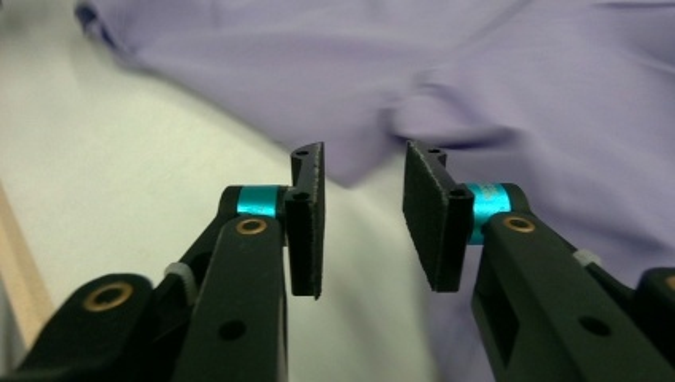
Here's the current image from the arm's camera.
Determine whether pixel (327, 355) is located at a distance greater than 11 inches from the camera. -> nope
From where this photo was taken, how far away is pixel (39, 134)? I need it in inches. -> Roughly 7 inches from the viewpoint.
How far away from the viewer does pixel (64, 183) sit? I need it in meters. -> Approximately 0.17 meters.
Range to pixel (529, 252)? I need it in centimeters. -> I'd say 6 centimeters.
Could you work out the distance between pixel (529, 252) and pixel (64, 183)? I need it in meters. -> It's about 0.20 meters.
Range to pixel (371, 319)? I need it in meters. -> It's about 0.12 meters away.
